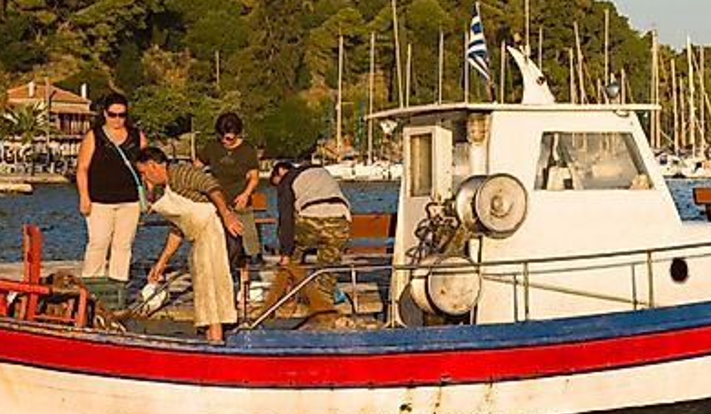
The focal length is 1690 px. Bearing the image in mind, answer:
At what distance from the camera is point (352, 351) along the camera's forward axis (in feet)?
42.9

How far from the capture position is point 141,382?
503 inches

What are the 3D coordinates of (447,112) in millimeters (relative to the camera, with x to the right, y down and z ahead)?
(795, -819, 14550)

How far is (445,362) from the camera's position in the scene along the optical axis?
1321 centimetres

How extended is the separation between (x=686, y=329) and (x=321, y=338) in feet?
9.69

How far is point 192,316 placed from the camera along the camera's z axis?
55.7ft

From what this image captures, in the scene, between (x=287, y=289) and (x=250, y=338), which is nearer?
(x=250, y=338)

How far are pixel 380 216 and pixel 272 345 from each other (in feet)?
22.0

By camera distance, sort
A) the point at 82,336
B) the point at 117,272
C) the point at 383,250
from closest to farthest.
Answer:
the point at 82,336
the point at 117,272
the point at 383,250

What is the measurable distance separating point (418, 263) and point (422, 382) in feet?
3.73

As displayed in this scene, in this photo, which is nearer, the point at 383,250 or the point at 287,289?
the point at 287,289

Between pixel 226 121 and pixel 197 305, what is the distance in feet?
9.26

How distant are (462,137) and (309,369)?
270 cm

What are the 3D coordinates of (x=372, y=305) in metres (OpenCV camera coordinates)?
(0.18, 1.01, 17.43)

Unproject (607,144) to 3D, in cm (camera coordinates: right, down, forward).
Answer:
(216, -53, 1443)

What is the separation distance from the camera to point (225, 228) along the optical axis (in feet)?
46.2

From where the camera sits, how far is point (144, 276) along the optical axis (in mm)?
19865

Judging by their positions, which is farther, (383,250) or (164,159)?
(383,250)

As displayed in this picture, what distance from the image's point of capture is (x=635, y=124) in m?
14.6

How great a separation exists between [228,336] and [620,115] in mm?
4042

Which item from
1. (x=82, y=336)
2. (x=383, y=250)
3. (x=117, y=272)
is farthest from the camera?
(x=383, y=250)

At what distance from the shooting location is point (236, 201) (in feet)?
52.8

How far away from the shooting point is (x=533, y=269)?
14.1 meters
